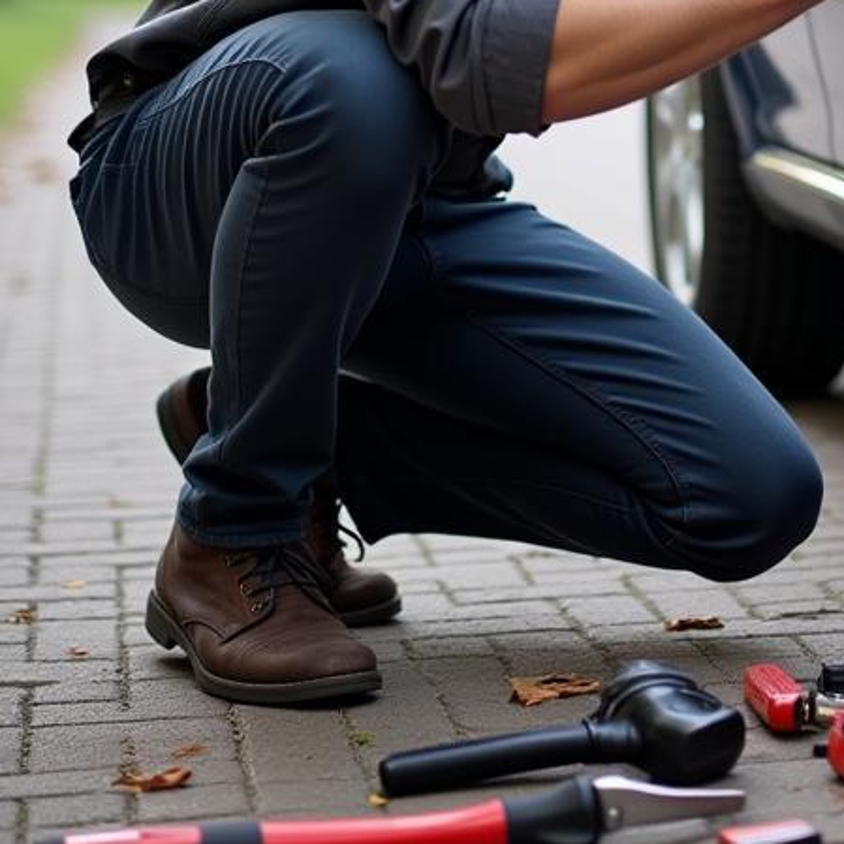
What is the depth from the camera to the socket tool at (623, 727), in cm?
284.4
